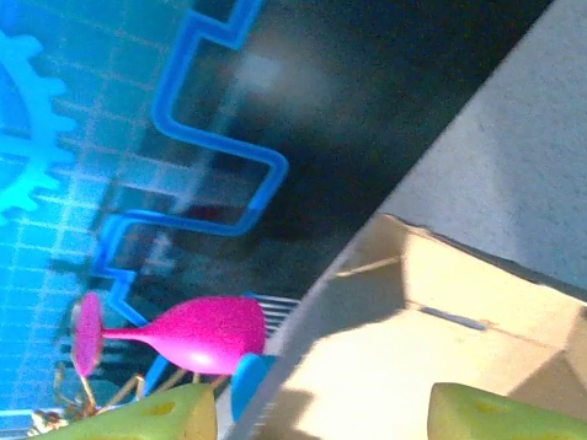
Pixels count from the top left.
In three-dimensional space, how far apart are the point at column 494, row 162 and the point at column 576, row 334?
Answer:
Approx. 9.9 in.
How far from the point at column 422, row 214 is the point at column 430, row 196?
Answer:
Approx. 0.9 in.
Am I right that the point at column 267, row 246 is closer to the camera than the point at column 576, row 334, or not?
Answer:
No.
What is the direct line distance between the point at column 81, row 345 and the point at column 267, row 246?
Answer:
Approx. 9.4 in.
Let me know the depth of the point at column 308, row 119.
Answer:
Approx. 18.5 in.
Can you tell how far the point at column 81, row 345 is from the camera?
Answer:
Approx. 17.8 in.
